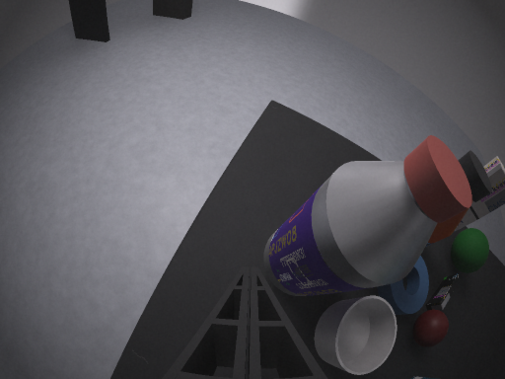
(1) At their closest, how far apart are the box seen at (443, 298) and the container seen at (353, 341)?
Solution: approx. 9.8 centimeters
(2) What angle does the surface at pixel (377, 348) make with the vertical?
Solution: approx. 2 degrees
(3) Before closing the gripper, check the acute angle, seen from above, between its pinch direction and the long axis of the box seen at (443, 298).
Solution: approx. 24 degrees
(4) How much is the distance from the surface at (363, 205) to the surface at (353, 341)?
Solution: approx. 15.3 centimeters
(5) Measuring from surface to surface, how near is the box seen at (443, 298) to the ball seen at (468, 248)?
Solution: approx. 1.9 centimeters
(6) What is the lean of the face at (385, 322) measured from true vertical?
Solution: approx. 2 degrees
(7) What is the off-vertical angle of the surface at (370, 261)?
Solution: approx. 34 degrees
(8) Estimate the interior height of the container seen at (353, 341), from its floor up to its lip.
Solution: approx. 3.2 centimeters
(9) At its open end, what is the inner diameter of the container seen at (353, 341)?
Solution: approx. 6.0 centimeters
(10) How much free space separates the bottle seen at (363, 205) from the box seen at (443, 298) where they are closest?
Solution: approx. 15.3 centimeters
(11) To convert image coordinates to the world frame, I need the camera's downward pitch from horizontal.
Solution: approx. 59 degrees
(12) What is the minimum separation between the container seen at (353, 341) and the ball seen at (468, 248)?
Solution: approx. 17.6 centimeters
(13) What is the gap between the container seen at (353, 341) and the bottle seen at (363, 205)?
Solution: approx. 1.8 centimeters
